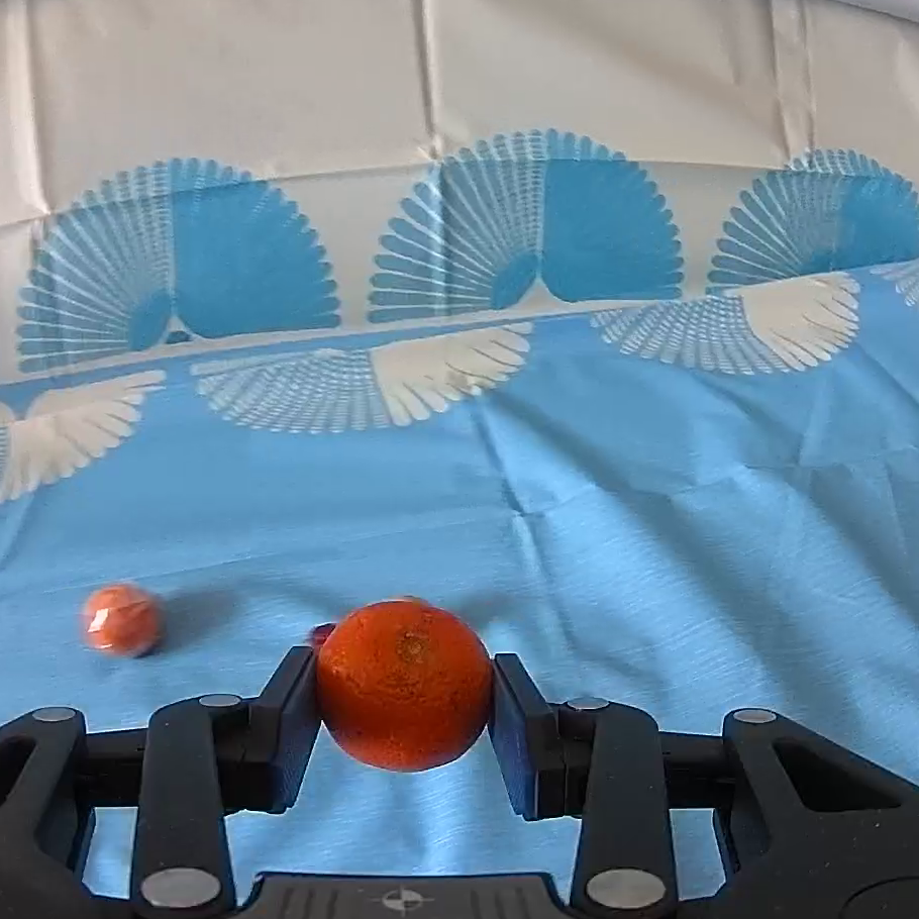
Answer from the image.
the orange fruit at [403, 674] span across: 2.9 cm.
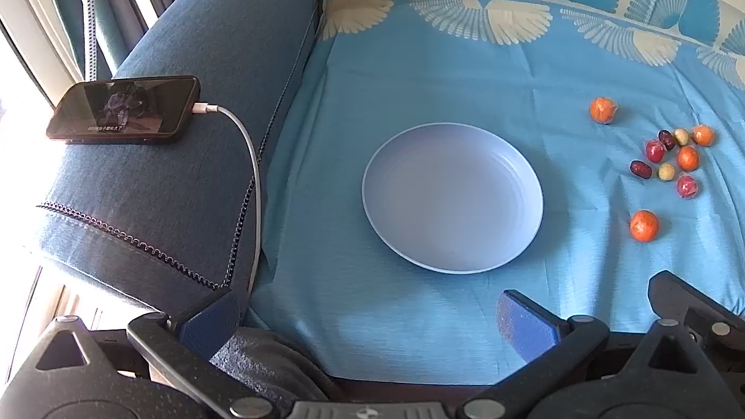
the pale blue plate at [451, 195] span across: 19.3 cm.
